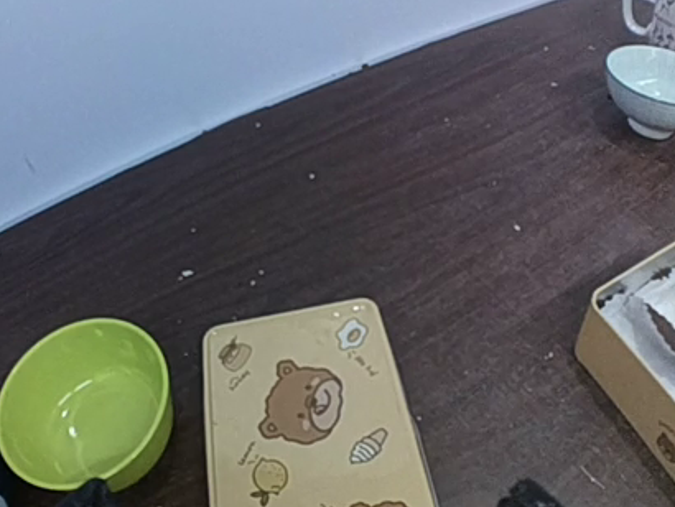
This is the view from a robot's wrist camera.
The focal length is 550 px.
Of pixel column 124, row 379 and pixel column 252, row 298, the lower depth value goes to pixel column 124, row 379.
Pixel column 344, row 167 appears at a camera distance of 48.0 centimeters.
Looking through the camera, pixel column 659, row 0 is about 49.2 centimeters away.
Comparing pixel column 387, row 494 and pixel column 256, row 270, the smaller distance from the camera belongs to pixel column 387, row 494.
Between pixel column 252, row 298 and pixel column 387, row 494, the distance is 17.4 centimeters.
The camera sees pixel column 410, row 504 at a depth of 26.3 centimeters.
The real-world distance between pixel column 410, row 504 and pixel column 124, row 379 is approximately 19.1 centimeters.
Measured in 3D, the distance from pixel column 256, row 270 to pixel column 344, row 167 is 13.2 centimeters.
